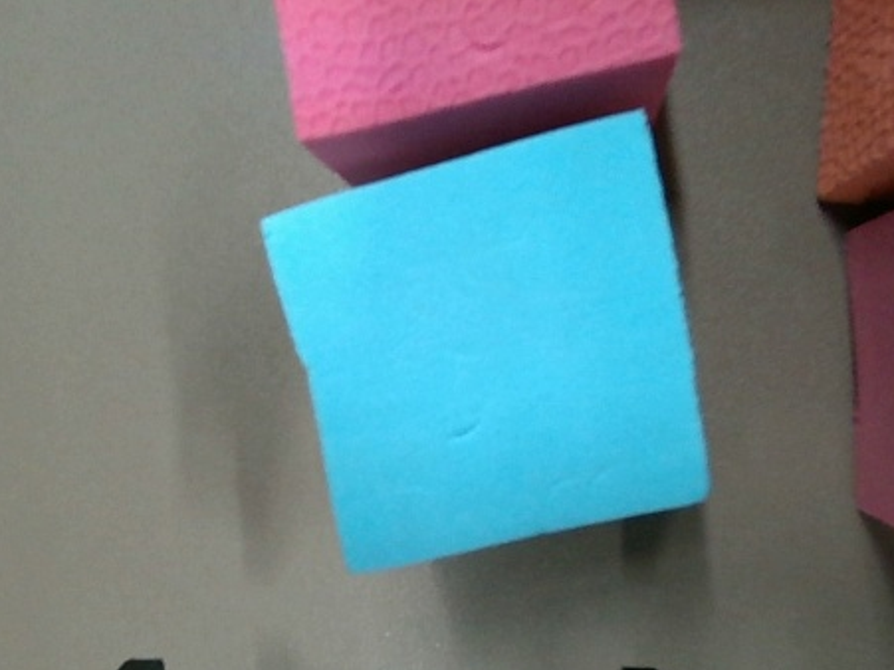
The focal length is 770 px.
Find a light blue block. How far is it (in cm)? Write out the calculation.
Position in the image: (498, 339)
Edge pixels: (452, 161), (539, 534)
Span in pixels = sqrt((539 - 452)^2 + (534 - 161)^2) = 383 px
Physical span: about 5.9 cm
Depth = focal length * physical span / span in pixels = 770 * 5.9 / 383 = 11.9 cm
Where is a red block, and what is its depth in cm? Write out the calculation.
Position in the image: (476, 32)
Edge pixels: (285, 62), (675, 1)
Span in pixels = sqrt((675 - 285)^2 + (62 - 1)^2) = 395 px
Physical span: about 5.9 cm
Depth = focal length * physical span / span in pixels = 770 * 5.9 / 395 = 11.5 cm
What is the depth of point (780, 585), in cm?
17.3
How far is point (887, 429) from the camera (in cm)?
15.0
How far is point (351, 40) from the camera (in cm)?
11.7
